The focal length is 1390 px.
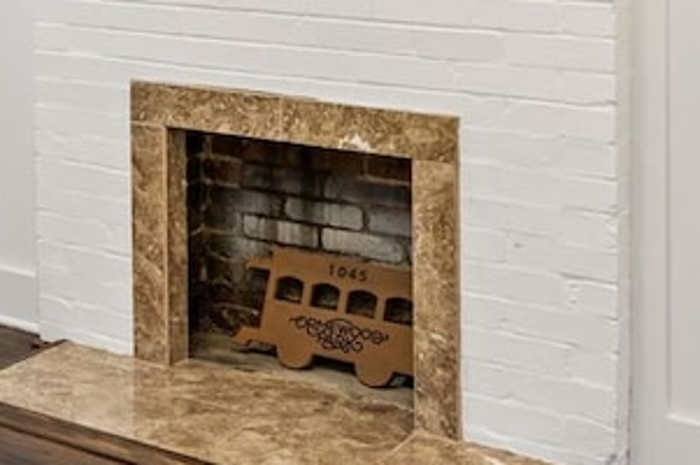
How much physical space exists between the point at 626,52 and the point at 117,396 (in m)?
1.46

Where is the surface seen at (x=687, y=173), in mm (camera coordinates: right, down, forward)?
(700, -124, 2946)

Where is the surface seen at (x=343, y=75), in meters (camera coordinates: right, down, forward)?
(-0.02, -0.36, 3.21)

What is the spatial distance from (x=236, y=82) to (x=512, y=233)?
2.58 ft

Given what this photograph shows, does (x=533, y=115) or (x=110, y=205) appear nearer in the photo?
(x=533, y=115)

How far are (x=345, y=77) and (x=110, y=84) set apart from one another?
0.71m

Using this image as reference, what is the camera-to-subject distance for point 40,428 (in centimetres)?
321

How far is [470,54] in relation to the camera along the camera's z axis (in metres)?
3.05

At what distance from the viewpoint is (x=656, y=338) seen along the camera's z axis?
3023 mm

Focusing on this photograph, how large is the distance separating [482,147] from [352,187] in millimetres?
561

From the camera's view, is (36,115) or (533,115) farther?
(36,115)

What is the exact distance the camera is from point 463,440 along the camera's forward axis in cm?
320

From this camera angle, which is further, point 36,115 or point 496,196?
point 36,115

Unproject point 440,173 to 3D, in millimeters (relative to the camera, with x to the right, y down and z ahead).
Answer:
(200, -132, 3114)

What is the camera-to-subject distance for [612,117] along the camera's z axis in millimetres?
2918

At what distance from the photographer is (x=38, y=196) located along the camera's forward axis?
12.3 ft

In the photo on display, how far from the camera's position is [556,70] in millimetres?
2953

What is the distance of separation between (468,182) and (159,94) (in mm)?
867

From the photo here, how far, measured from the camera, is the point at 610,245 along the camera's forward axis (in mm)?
2960

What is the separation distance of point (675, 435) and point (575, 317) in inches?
13.0

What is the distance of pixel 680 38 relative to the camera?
2912mm
